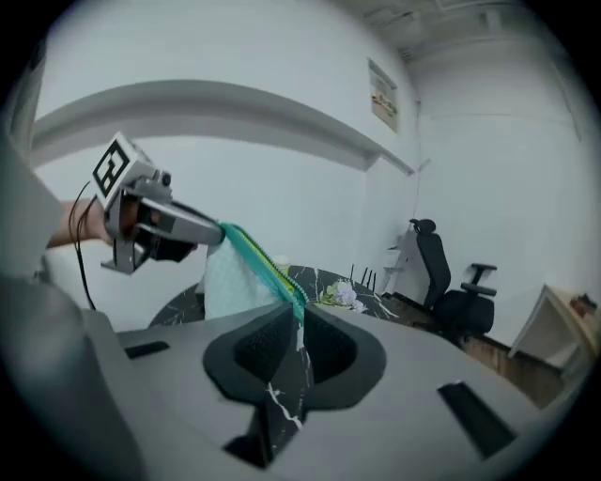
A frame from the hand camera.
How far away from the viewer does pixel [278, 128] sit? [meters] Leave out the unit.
0.590
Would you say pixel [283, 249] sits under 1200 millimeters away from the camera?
yes
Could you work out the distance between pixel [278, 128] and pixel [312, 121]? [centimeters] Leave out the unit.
17.8
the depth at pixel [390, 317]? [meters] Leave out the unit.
0.390
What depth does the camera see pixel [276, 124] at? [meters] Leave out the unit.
0.580
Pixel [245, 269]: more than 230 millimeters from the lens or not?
no
